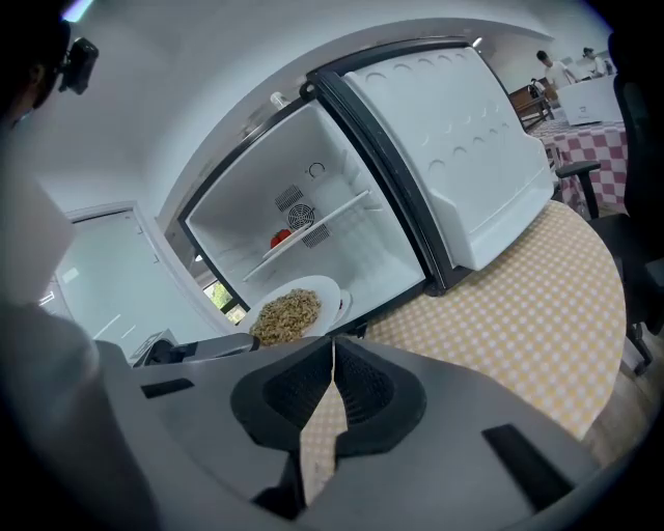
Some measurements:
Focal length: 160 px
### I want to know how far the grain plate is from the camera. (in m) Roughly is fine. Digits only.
0.17

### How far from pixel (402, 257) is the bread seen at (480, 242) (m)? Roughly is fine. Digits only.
not in frame

